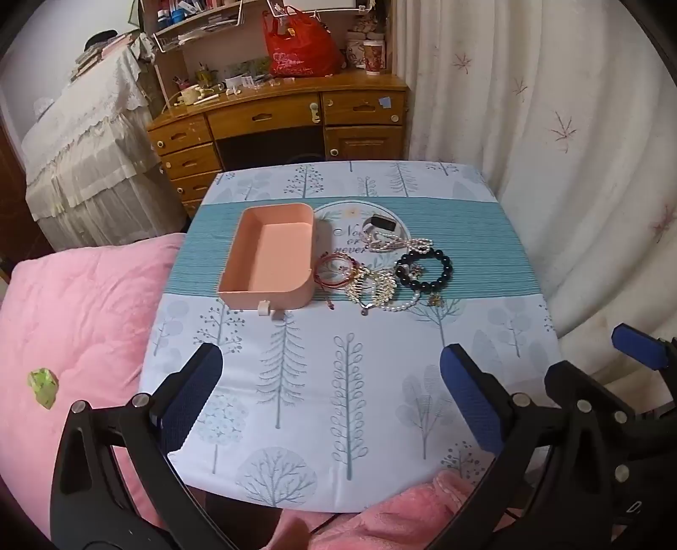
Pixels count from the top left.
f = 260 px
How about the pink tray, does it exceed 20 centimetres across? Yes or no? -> no
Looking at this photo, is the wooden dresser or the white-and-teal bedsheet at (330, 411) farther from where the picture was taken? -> wooden dresser
